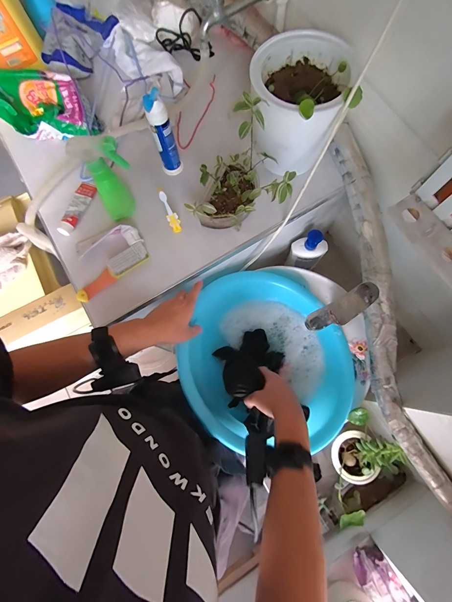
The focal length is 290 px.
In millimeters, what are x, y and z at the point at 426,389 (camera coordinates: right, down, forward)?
(383, 169, 547)

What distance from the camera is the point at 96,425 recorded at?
323 mm

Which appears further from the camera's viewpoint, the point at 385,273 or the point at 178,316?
the point at 385,273

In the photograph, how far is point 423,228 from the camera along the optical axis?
400 millimetres

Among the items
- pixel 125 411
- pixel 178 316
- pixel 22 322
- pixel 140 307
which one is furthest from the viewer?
pixel 22 322

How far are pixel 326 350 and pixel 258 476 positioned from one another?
1.177 ft

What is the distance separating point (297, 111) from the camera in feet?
1.496

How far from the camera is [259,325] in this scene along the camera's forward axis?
0.718 meters

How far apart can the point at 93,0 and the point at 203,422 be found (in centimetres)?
100.6

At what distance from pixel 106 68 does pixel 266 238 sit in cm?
59.4

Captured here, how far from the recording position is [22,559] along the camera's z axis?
17.5 cm

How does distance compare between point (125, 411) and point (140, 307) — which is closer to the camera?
point (125, 411)

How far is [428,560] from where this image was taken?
49.8cm

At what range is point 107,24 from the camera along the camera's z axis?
2.385 ft

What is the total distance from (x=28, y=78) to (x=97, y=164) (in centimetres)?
36.7

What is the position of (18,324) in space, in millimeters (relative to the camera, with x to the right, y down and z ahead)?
(-464, 53, 642)

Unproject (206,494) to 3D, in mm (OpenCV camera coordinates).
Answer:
(-23, 233, 344)

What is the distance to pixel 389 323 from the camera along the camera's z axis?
56.5cm

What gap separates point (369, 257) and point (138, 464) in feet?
1.804

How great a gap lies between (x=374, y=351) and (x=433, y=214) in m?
0.270

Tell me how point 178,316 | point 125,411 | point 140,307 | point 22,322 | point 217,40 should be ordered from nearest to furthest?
point 125,411, point 178,316, point 140,307, point 22,322, point 217,40

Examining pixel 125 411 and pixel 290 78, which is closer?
pixel 125 411

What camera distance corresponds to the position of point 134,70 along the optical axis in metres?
0.702
